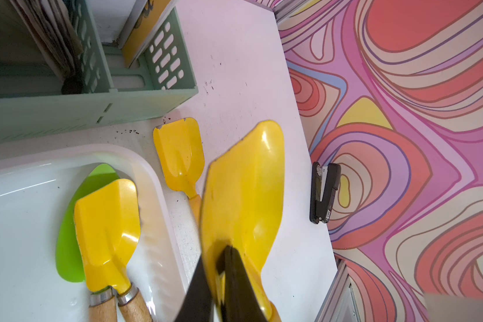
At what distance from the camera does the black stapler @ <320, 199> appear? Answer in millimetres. I'd estimate 508 millimetres.
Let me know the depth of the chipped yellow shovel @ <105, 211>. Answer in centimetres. 18.2 centimetres.
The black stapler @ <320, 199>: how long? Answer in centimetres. Roughly 13.6 centimetres.
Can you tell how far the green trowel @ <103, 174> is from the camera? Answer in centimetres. It's about 20.0 centimetres away.
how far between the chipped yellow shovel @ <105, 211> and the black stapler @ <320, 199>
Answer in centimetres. The distance is about 49.9 centimetres.
